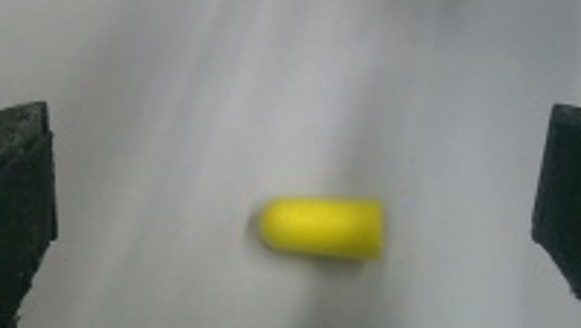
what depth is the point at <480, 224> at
around 0.145m
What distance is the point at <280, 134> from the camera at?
around 0.146m
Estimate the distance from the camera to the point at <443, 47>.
around 0.164m
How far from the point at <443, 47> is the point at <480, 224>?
around 0.047m
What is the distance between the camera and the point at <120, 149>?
around 0.139m
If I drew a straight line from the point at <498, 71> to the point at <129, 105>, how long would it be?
around 0.093m
